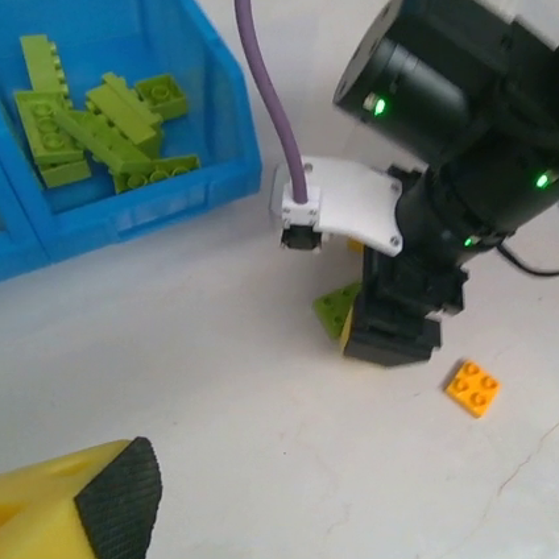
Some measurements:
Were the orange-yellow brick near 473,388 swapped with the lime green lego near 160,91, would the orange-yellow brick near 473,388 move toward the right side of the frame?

no

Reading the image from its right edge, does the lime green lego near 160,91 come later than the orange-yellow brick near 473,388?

yes

